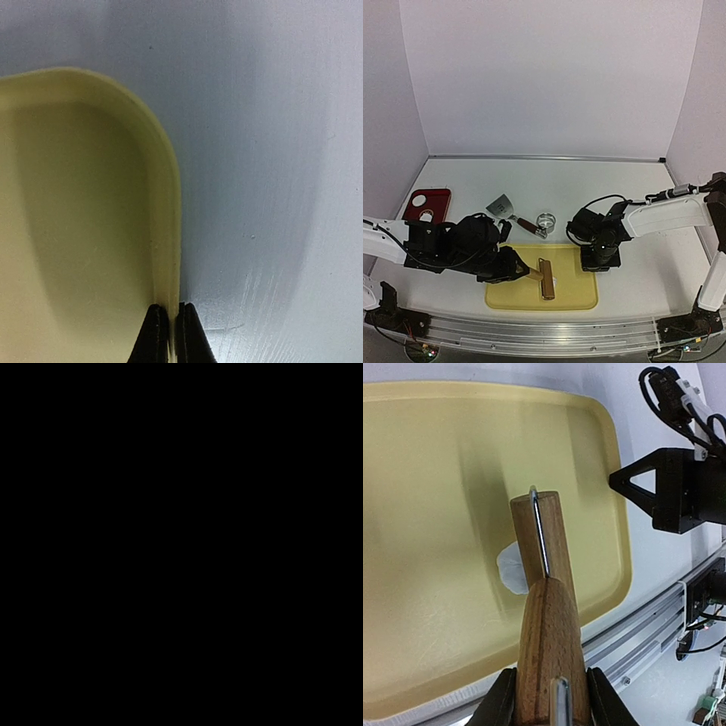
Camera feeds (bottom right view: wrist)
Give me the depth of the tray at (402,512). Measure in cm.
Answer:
16 cm
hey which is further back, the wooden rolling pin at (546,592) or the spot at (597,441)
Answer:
The spot at (597,441)
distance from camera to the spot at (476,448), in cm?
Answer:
19 cm
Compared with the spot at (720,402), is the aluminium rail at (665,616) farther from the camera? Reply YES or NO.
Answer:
NO
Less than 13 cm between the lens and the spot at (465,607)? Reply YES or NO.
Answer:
NO
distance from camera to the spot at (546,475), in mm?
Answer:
233 mm
